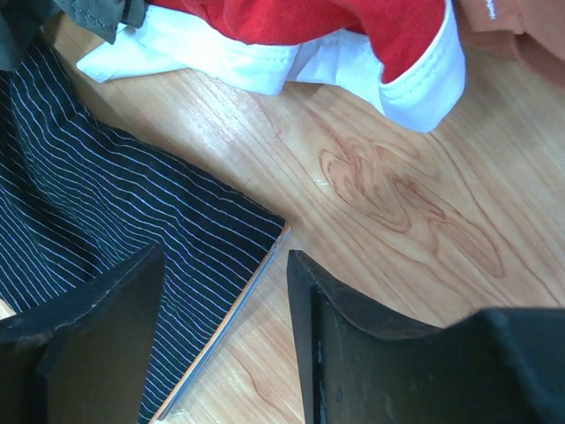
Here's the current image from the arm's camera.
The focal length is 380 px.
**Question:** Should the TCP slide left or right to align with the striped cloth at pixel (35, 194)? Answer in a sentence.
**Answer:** Relative to the gripper, the striped cloth at pixel (35, 194) is on the left.

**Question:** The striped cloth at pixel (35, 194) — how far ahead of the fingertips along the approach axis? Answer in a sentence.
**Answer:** For the fingertips to be even with the striped cloth at pixel (35, 194), the arm must advance 2.2 in.

